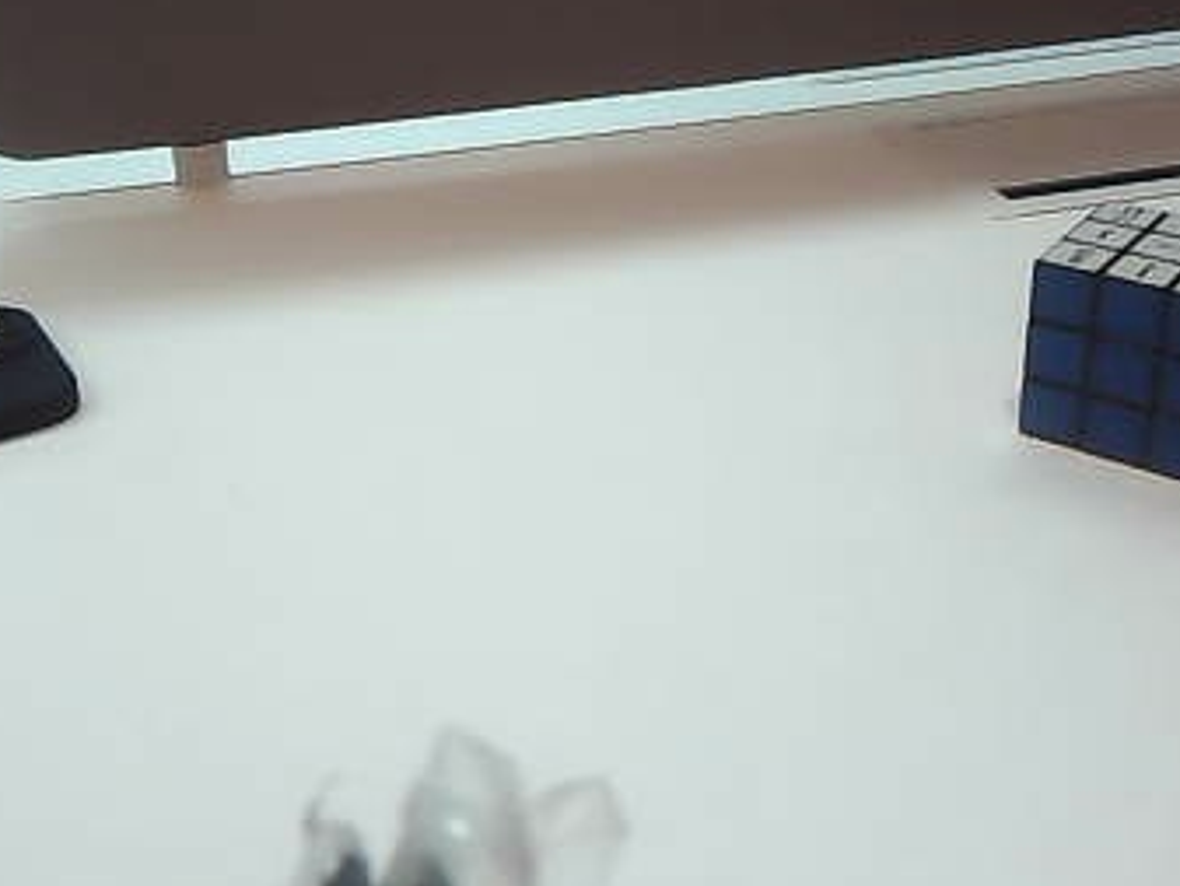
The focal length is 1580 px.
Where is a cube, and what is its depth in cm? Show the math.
Location: (1150, 302)
Endpoints: (1110, 456), (1179, 214)
Size in pixels = √((1179 − 1110)² + (456 − 214)²) = 252 px
True size ≈ 7.6 cm
Distance = focal length × true size ÷ size in pixels = 1580 × 7.6 ÷ 252 = 47.7 cm
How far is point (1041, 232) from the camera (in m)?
0.621
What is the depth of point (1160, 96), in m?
0.762
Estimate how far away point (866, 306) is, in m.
0.567
